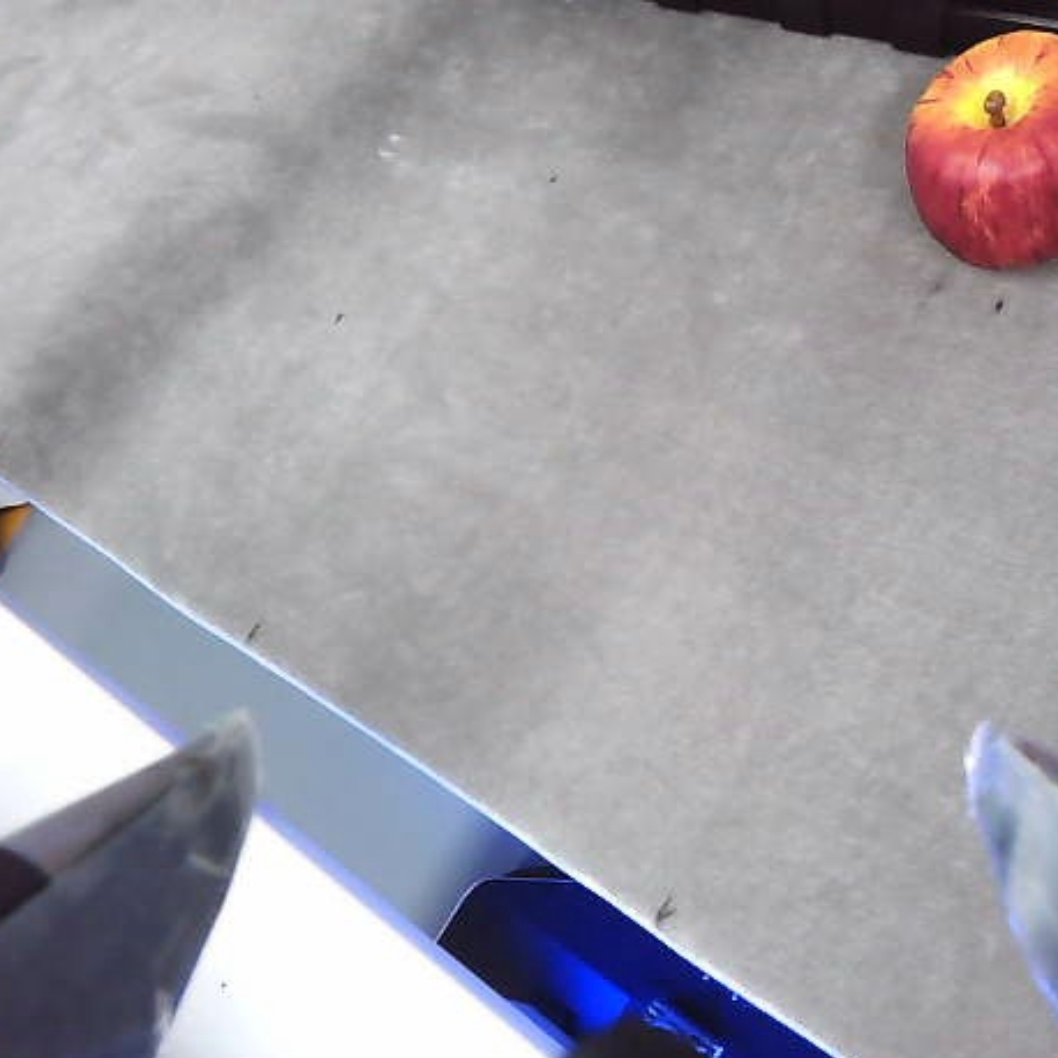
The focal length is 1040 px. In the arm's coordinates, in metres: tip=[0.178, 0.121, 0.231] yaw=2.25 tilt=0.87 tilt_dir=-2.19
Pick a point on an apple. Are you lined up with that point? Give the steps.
Apple: at (1015, 125)
Spot straight below the gripper: (834, 942)
Gap right in the picture: about 0.088 m
Gap up in the picture: about 0.240 m
Picture right, in the arm's axes = (cos(yaw), sin(yaw)) = (cos(2.25), sin(2.25)) = (-0.628, 0.778)
Picture up, in the arm's axes = (-sin(yaw), cos(yaw)) = (-0.778, -0.628)
Move = gap right * picture right + gap up * picture up = 0.088 * (-0.628, 0.778) + 0.240 * (-0.778, -0.628) = (-0.242, -0.082) m
New position = tip + move = (0.178, 0.121) + (-0.242, -0.082) = (-0.064, 0.039) m
Length of the move = sqrt((-0.242)^2 + (-0.082)^2) = 0.256 m
Lined up (within 0.02 m)? 0.256 >= 0.02, so no
